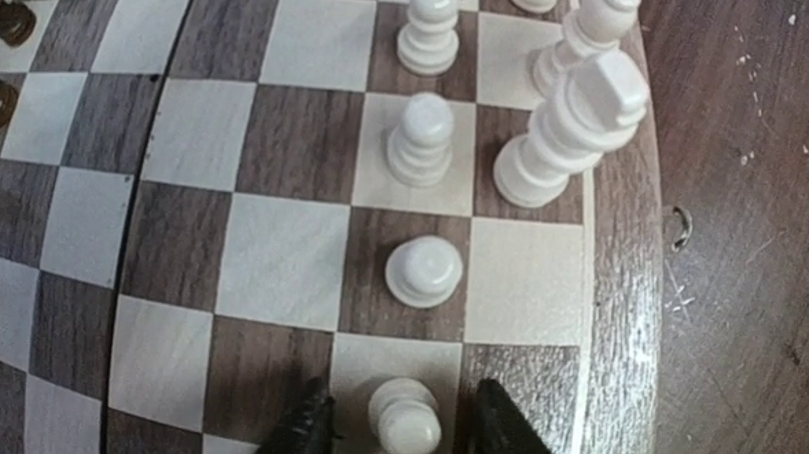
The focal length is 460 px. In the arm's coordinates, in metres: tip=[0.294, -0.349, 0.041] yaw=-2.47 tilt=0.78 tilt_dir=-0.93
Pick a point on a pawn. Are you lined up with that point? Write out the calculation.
Pawn: at (429, 41)
Going straight down, the gripper lands at: (405, 401)
Offset right in the image: about 0.005 m
Offset up in the image: about 0.085 m
Image right, in the arm's axes = (cos(yaw), sin(yaw)) = (cos(-2.47), sin(-2.47)) = (-0.783, -0.622)
Image up, in the arm's axes = (-sin(yaw), cos(yaw)) = (0.622, -0.783)
Move = offset right * image right + offset up * image up = 0.005 * (-0.783, -0.622) + 0.085 * (0.622, -0.783) = (0.049, -0.070) m
Goal = tip + move = (0.294, -0.349) + (0.049, -0.070) = (0.343, -0.419) m
Length of the move = sqrt(0.049^2 + (-0.070)^2) = 0.085 m
Lined up (within 0.02 m)? 0.085 >= 0.02, so no
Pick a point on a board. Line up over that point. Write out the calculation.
Board: at (177, 236)
Going straight down, the gripper lands at: (405, 401)
Offset right in the image: about -0.057 m
Offset up in the image: about 0.036 m
Image right, in the arm's axes = (cos(yaw), sin(yaw)) = (cos(-2.47), sin(-2.47)) = (-0.783, -0.622)
Image up, in the arm's axes = (-sin(yaw), cos(yaw)) = (0.622, -0.783)
Move = offset right * image right + offset up * image up = -0.057 * (-0.783, -0.622) + 0.036 * (0.622, -0.783) = (0.067, 0.007) m
Goal = tip + move = (0.294, -0.349) + (0.067, 0.007) = (0.361, -0.342) m
Length of the move = sqrt(0.067^2 + 0.007^2) = 0.067 m
Lined up to begin with (within 0.02 m)? 0.067 >= 0.02, so no
